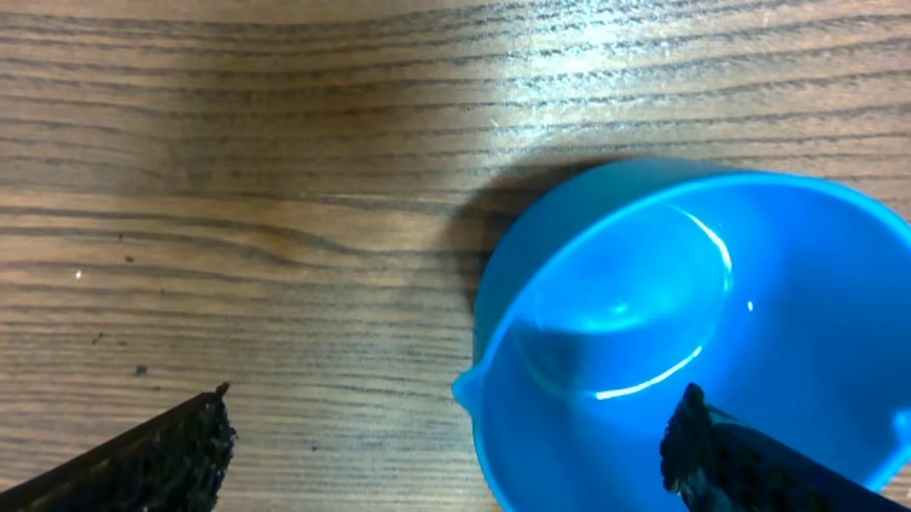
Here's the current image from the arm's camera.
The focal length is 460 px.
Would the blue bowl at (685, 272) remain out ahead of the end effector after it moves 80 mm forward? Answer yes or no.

no

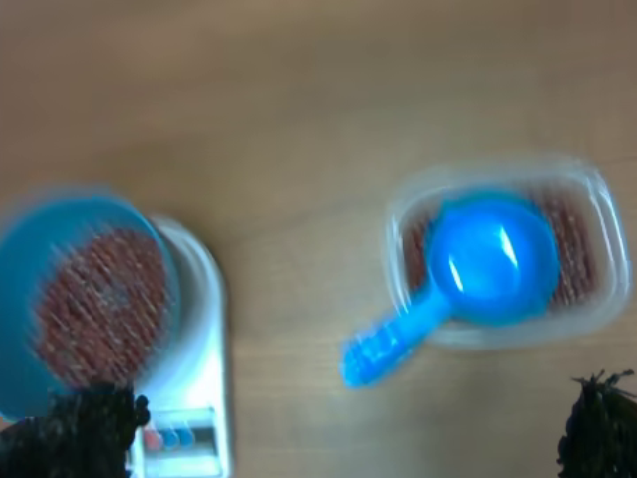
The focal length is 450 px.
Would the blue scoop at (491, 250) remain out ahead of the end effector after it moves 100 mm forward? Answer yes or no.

yes

